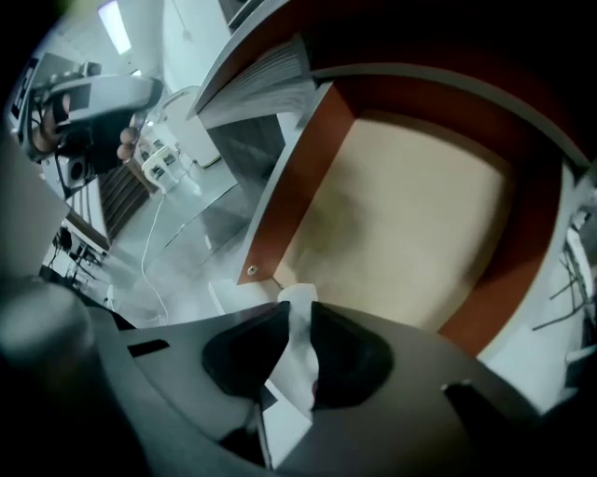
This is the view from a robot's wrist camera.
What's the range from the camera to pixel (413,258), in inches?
3.5 inches

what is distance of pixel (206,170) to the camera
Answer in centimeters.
108.4 centimeters

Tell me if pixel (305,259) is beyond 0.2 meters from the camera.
No

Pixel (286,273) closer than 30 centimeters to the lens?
Yes

